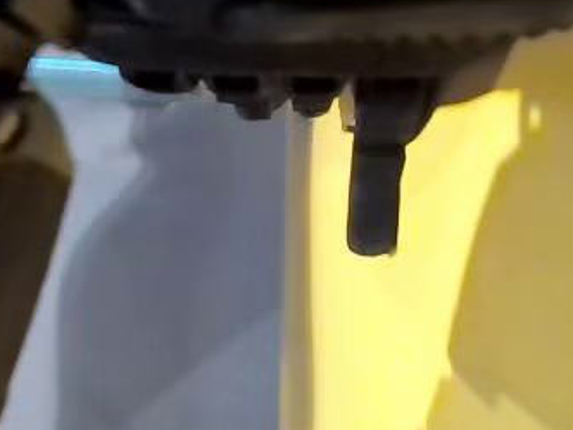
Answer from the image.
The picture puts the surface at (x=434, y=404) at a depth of 14.8 centimetres.
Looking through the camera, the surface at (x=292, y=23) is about 5.5 centimetres away.
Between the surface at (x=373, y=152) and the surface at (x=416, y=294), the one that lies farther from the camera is the surface at (x=416, y=294).
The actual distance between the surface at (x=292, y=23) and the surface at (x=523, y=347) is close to 9.1 centimetres.
